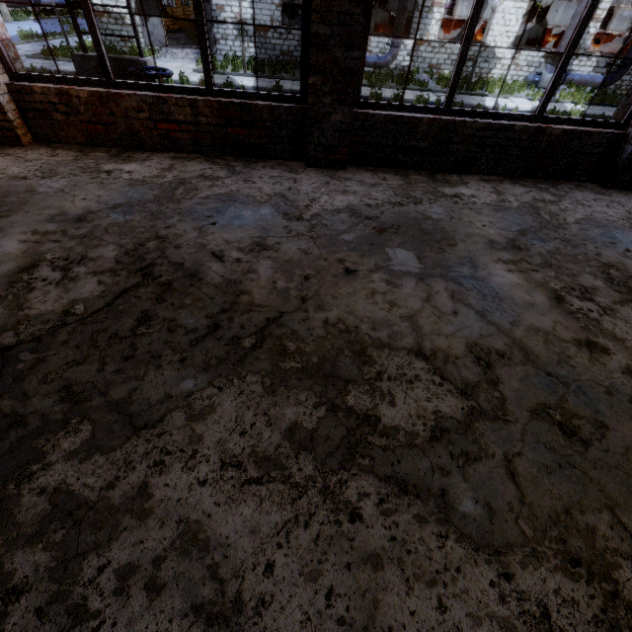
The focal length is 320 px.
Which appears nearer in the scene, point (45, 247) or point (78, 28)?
point (45, 247)

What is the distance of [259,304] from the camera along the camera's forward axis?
2.47 m

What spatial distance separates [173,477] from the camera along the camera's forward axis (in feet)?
5.11

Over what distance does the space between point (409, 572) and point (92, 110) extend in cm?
593

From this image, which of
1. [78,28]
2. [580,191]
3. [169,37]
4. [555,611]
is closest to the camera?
[555,611]

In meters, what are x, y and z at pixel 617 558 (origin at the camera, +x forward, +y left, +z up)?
(1.44, -1.38, -1.11)

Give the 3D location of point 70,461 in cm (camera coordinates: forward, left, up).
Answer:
(158, 123, -73)

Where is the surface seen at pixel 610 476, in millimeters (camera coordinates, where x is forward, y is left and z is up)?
(1705, -1591, -866)

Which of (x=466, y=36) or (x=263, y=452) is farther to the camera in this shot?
(x=466, y=36)

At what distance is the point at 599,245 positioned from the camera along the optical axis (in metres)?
3.51

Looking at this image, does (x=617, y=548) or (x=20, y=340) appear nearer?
(x=617, y=548)

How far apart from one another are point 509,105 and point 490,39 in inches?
269

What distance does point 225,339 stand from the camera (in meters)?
2.20

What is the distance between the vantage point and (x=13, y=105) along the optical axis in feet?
13.8

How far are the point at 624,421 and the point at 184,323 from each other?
9.64ft

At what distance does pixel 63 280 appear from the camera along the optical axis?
2.51m

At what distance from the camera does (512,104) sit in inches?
606

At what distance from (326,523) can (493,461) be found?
3.17 ft

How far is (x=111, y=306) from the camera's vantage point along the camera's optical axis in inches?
92.5

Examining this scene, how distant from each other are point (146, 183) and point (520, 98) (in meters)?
20.1

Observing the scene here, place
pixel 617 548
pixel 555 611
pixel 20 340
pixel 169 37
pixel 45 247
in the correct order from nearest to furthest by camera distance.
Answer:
pixel 555 611, pixel 617 548, pixel 20 340, pixel 45 247, pixel 169 37

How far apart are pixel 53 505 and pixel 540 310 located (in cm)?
343

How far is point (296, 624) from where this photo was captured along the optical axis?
122cm
